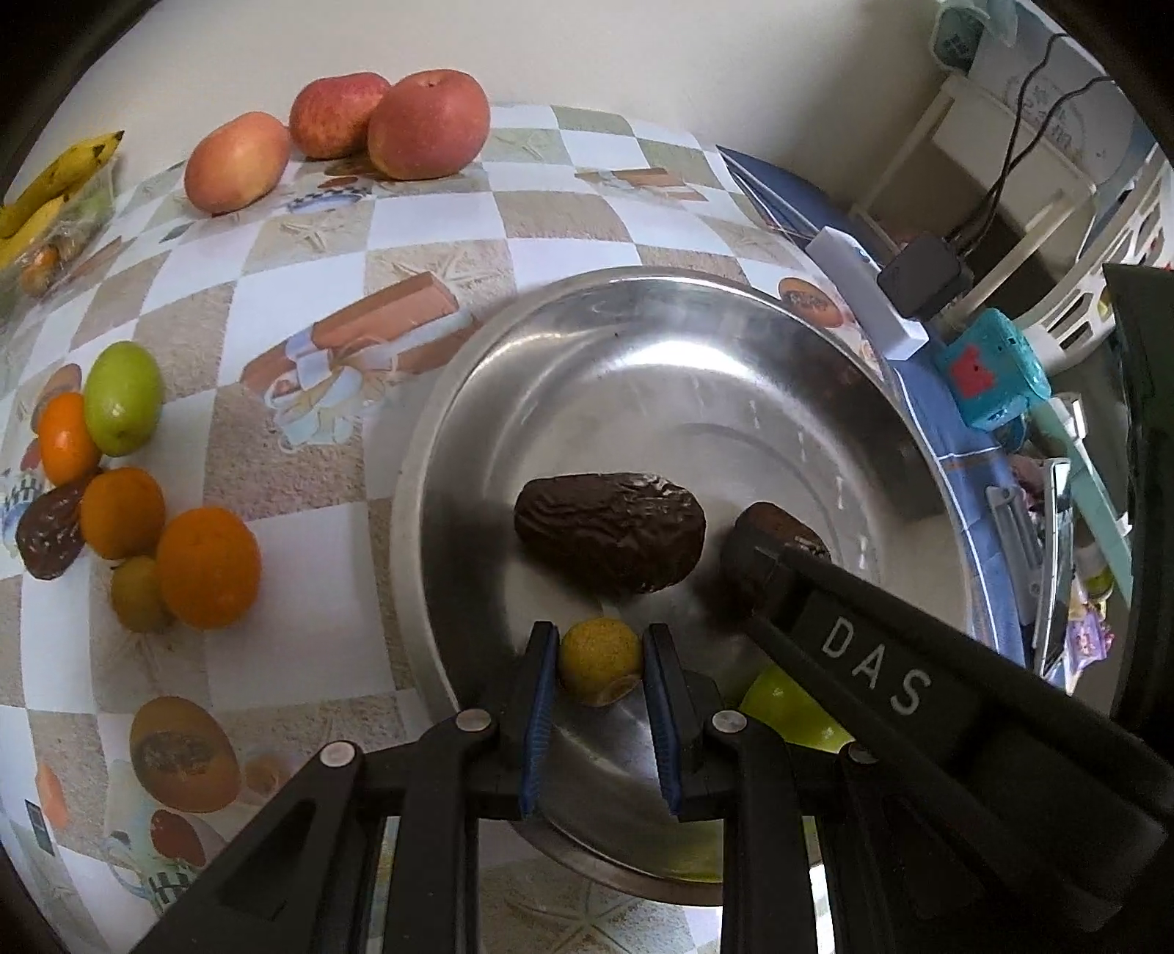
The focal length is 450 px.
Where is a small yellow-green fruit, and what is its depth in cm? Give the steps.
Pixel: (601, 658)
Opposite edges: (600, 617), (600, 707)
Apparent size = 707 − 617 = 90 px
True size ≈ 2.4 cm
Distance = focal length × true size ÷ apparent size = 450 × 2.4 ÷ 90 = 12.0 cm
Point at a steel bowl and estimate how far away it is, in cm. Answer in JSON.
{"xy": [660, 307], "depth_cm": 17.0}
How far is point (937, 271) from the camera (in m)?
0.202
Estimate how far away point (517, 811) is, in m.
0.064
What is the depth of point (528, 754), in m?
0.071
